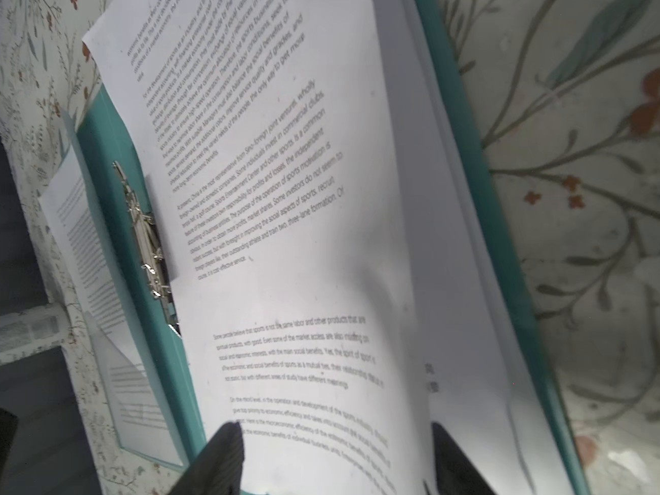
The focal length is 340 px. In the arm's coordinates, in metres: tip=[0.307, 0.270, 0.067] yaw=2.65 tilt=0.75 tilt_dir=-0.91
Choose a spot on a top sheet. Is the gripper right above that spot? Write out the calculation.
Top sheet: at (310, 215)
Going straight down, the gripper lands at: (415, 363)
Offset right in the image ≈ -0.049 m
Offset up in the image ≈ 0.052 m
Image right, in the arm's axes = (cos(yaw), sin(yaw)) = (cos(2.65), sin(2.65)) = (-0.882, 0.472)
Image up, in the arm's axes = (-sin(yaw), cos(yaw)) = (-0.472, -0.882)
Move = offset right × image right + offset up × image up = -0.049 × (-0.882, 0.472) + 0.052 × (-0.472, -0.882) = (0.019, -0.069) m
Goal = tip + move = (0.307, 0.270) + (0.019, -0.069) = (0.326, 0.201) m
Length of the move = √(0.019² + (-0.069)²) = 0.072 m
Lined up (within 0.02 m)? 0.072 ≥ 0.02, so no
